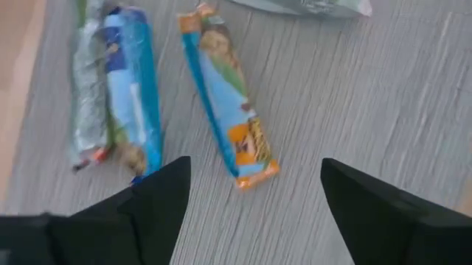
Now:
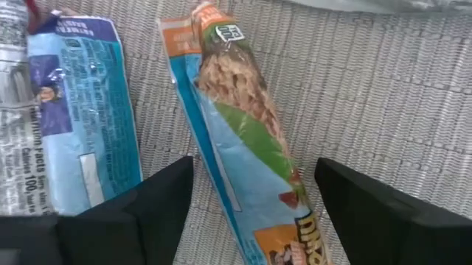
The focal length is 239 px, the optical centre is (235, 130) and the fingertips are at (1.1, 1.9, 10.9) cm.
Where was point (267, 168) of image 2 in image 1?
[234, 90]
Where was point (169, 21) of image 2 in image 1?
[182, 13]
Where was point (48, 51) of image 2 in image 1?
[116, 24]
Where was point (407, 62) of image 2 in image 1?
[312, 43]
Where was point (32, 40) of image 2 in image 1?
[107, 18]
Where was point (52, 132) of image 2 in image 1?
[115, 68]
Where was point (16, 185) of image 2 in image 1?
[87, 103]
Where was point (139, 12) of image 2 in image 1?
[162, 8]
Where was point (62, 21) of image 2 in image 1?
[122, 9]
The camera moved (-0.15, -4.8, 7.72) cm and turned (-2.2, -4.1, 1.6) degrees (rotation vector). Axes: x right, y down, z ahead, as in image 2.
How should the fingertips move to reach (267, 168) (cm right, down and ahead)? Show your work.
Match in image 1: (234, 90)
Lens distortion: small
Corrected for the turn = (234, 90) rotated by (2.2, 4.1, -1.6) degrees = (250, 80)
Parallax in y = 80 - 168 = -88 px
Pixels from centre = 80 - 130 = -50 px
Depth = (focal length * move down - pixels from centre * move ahead) / parallax = (239 * (-4.8) - (-50) * 7.72) / (-88) = (-1147.2 - (-386)) / (-88) = -761.2 / (-88) = 8.7 cm
Right of the camera = (x - centre x) * depth / focal length = (267 - 235) * 8.7 / 239 = 1.2 cm
Down from the camera = (y - centre y) * depth / focal length = (168 - 130) * 8.7 / 239 = 1.4 cm
Offset = (right, down, depth) - fingertips = (1.2, 1.4, 8.7) - (1.1, 1.9, 10.9) = (0.1, -0.5, -2.2) cm
Between the fingers? maybe
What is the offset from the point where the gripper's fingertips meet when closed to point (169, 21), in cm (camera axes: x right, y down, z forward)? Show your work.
Match in image 1: (182, 13)
Lens distortion: small
Corrected for the turn = (182, 13) rotated by (2.2, 4.1, -1.6) degrees = (195, 4)
Parallax in x = 195 - 169 = 26 px
Pixels from centre = 195 - 235 = -40 px
Depth = (focal length * move right - pixels from centre * move ahead) / parallax = (239 * (-0.15) - (-40) * 7.72) / 26 = (-35.85 - (-308.8)) / 26 = 272.95 / 26 = 10.5 cm
Right of the camera = (x - centre x) * depth / focal length = (169 - 235) * 10.5 / 239 = -2.9 cm
Down from the camera = (y - centre y) * depth / focal length = (21 - 130) * 10.5 / 239 = -4.8 cm
Offset = (right, down, depth) - fingertips = (-2.9, -4.8, 10.5) - (1.1, 1.9, 10.9) = (-4.0, -6.7, -0.4) cm
Between the fingers? no
